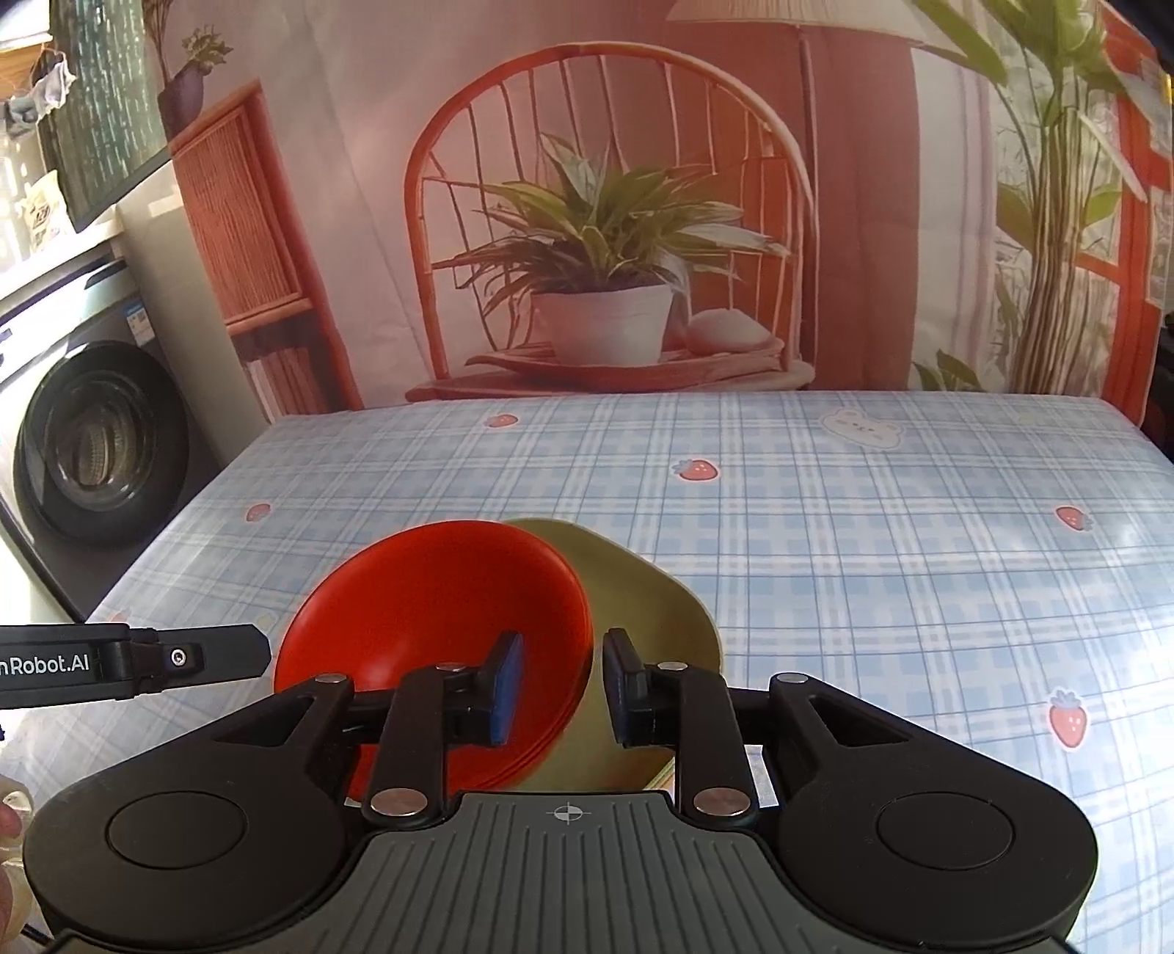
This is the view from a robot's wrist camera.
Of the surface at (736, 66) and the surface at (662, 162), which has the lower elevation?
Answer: surface at (662, 162)
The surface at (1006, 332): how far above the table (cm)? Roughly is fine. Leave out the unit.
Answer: 2
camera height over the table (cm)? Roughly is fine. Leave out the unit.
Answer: 21
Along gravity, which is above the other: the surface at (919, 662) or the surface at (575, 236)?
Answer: surface at (575, 236)
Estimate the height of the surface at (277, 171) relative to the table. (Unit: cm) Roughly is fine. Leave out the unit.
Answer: 29
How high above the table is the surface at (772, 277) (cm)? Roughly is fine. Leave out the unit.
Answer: 7
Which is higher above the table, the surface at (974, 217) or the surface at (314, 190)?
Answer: surface at (314, 190)
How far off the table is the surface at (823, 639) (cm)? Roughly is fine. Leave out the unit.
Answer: 0
